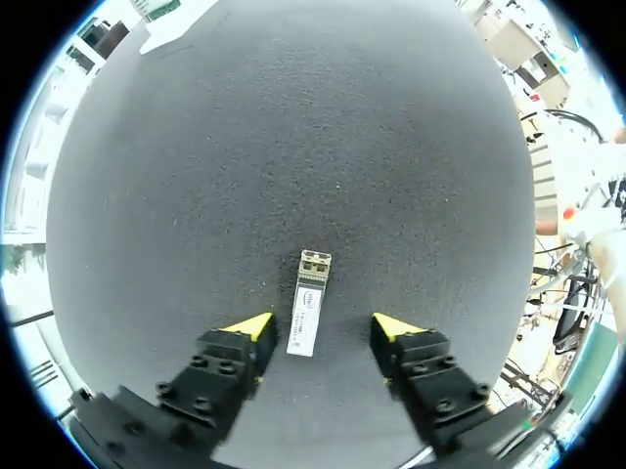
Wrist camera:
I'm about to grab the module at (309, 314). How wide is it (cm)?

Width-wise, the module at (309, 314) comes in at 1.3 centimeters.

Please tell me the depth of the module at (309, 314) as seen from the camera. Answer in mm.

The distance between the lens and the module at (309, 314) is 94 millimeters.

